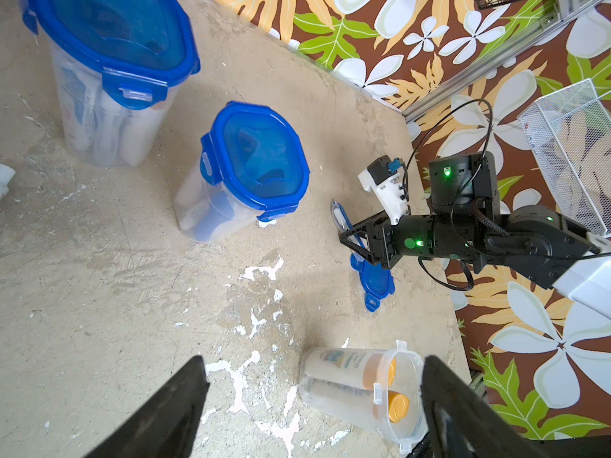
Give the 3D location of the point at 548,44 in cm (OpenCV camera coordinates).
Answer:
(56.0, -40.0, 56.8)

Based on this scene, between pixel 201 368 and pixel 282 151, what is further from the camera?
pixel 282 151

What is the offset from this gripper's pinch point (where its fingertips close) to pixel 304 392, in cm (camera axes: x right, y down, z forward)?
(-0.5, 14.4, 23.2)

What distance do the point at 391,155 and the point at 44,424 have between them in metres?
0.694

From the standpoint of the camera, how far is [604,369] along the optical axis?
0.499m

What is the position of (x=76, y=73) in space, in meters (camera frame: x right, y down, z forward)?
(-0.136, -0.087, 0.157)

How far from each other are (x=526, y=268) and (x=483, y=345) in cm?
53.5

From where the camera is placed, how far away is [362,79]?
0.659 m

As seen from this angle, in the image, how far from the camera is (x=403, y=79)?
68.4 centimetres

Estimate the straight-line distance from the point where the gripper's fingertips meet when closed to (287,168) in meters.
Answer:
0.160

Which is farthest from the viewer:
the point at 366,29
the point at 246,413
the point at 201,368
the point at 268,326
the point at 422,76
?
the point at 422,76

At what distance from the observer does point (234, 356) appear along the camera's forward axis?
293 millimetres

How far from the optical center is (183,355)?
263 mm

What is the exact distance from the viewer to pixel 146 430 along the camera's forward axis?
6.4 centimetres

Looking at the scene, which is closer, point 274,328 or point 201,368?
point 201,368

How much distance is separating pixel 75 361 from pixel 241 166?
0.201 meters

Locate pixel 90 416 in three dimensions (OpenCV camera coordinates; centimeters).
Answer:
(-17.1, 14.0, 21.3)

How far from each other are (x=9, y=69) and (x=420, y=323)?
67.7 cm

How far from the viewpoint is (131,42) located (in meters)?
0.157

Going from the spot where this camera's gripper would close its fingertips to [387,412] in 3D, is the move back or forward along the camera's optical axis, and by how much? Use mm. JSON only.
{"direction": "forward", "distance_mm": 130}

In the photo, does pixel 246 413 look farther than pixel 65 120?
Yes

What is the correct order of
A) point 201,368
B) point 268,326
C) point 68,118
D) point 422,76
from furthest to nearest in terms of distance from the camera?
point 422,76, point 268,326, point 68,118, point 201,368

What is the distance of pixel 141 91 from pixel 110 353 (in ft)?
0.668

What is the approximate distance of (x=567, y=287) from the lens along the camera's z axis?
0.251m

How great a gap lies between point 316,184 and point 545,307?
1.957 feet

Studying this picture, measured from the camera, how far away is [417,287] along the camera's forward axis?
0.575 m

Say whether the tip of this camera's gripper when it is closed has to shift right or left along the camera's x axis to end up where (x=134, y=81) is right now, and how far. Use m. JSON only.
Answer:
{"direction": "left", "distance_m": 0.105}
